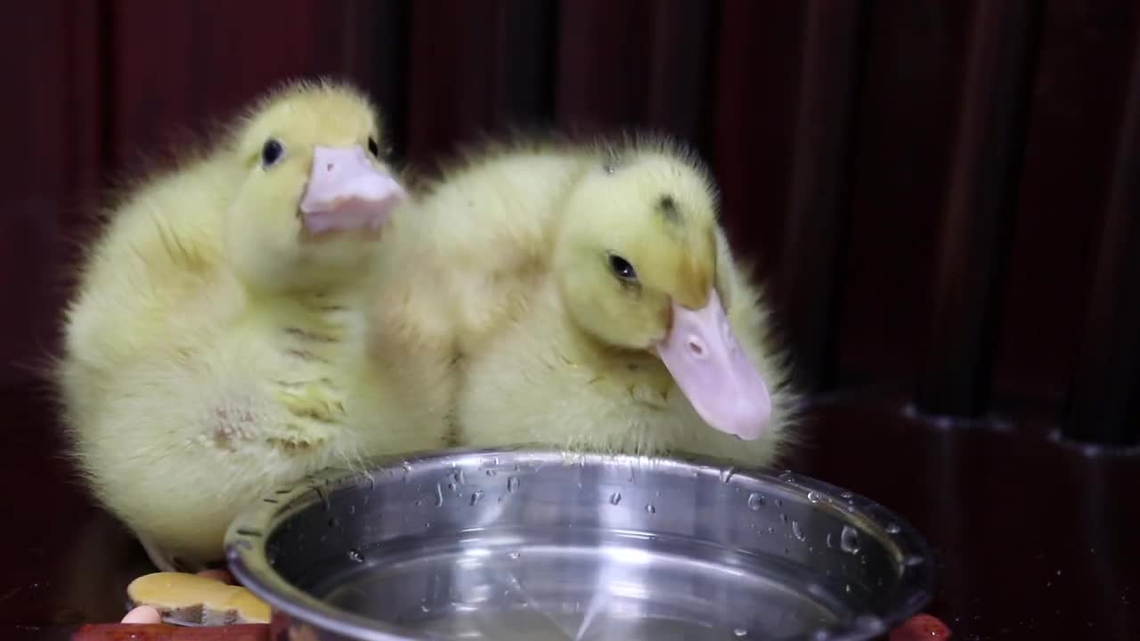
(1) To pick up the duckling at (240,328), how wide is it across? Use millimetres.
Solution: 89
